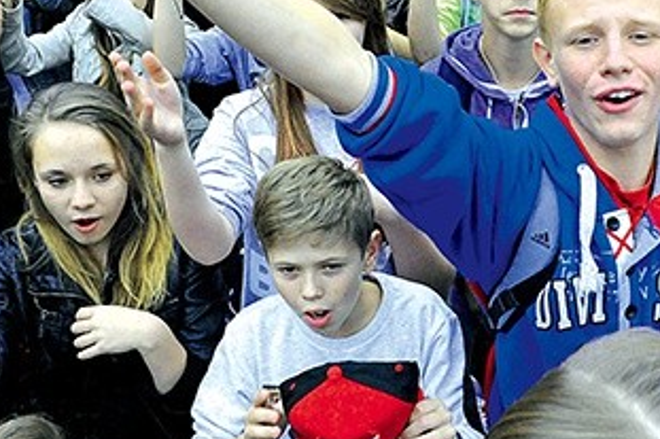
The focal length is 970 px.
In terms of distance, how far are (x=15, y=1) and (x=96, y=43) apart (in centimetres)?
32

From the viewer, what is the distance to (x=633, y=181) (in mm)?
1562

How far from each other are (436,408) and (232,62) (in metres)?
1.86

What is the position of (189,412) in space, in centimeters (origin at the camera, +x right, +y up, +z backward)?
(-30, -41, -216)

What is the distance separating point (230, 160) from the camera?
2.46 m

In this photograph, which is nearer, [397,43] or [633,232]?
[633,232]

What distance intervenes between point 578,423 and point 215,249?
3.79ft

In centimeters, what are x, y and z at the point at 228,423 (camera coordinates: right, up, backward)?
(-20, -40, -200)

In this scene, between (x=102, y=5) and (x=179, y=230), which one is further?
(x=102, y=5)

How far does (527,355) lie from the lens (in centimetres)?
166

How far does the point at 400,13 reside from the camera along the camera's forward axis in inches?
152

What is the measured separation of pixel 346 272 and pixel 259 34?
800mm

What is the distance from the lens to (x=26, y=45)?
326 cm

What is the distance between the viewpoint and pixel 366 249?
6.79 ft

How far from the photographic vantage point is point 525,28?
252 cm

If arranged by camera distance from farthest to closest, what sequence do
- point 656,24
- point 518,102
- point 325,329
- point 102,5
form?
point 102,5, point 518,102, point 325,329, point 656,24

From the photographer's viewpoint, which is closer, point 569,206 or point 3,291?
point 569,206

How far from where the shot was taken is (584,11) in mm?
1517

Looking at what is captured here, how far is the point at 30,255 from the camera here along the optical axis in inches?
86.9

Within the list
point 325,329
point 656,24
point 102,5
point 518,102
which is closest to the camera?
point 656,24

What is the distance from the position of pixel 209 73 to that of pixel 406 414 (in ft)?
6.05

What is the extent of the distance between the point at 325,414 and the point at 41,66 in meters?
2.00

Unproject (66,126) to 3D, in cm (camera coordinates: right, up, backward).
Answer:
(-59, 21, -225)
